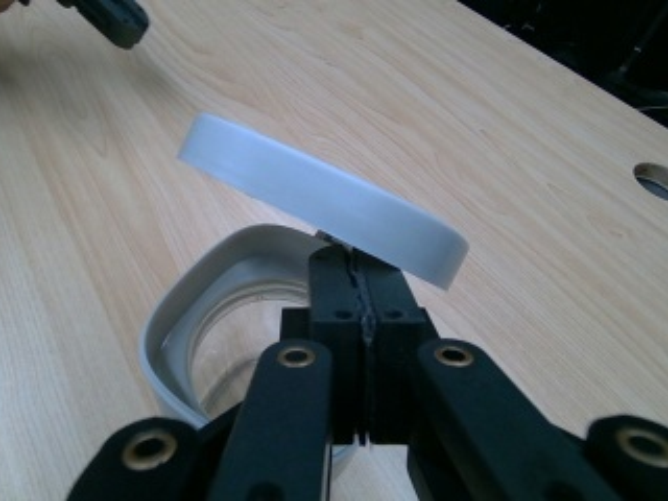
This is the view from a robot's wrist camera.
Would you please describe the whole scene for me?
The view looks down past a black gripper with brass-coloured rings at its joints, towards a light wood-grain tabletop. A pale bluish-grey lid is tilted at the gripper's tips, above an open container with a grey rim and a clear-looking inside. Part of another dark object shows at the upper left, and there is a round hole in the table at the right.
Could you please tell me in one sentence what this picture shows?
A black robotic gripper is at a pale grey lid tilted above an open container on a wooden-looking table.
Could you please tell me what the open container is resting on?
The open container is on the light wood-grain table.
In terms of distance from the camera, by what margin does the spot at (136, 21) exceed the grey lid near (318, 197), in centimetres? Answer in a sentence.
From the camera, the spot at (136, 21) is more distant than the grey lid near (318, 197) by 21.1 centimeters.
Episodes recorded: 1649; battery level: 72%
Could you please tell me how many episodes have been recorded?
1649 episodes
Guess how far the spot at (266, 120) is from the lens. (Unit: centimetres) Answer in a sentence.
In camera coordinates, the spot at (266, 120) has a depth of 37.2 centimeters.
